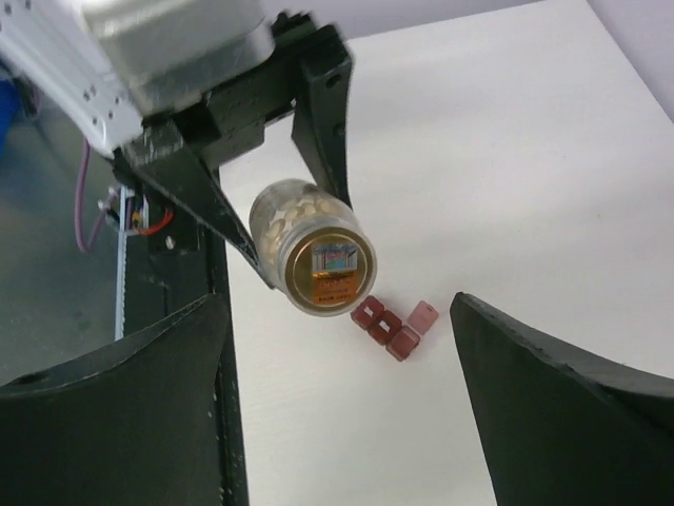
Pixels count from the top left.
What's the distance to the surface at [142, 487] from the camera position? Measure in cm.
9
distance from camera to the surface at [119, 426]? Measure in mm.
77
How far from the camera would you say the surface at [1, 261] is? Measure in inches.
24
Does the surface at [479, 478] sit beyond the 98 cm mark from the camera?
No
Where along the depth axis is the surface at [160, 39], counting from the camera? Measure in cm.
10
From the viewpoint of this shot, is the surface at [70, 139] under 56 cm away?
No
